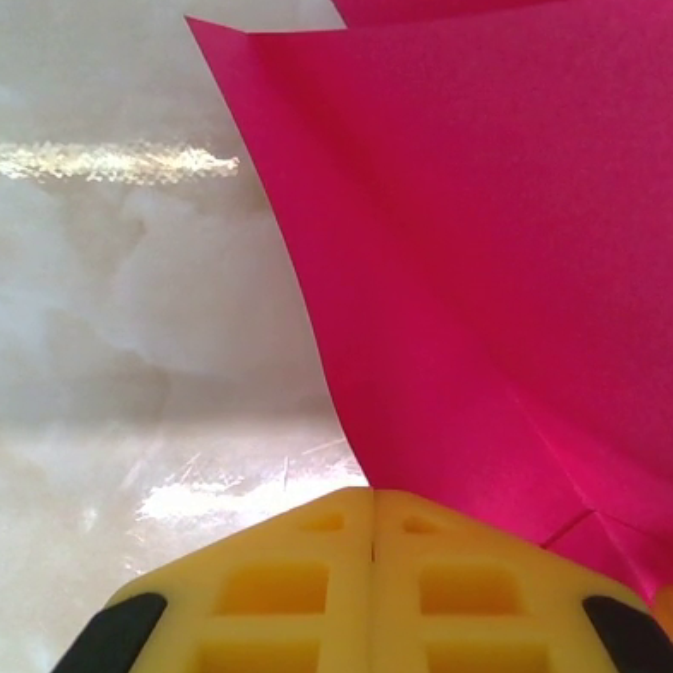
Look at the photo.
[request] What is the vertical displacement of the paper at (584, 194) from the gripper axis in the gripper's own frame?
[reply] Estimate: 4.0 centimeters up.
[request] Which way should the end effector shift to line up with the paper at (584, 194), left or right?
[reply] I'm going with right.
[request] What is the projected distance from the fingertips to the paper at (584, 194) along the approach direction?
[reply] 2.4 centimeters along the approach axis.
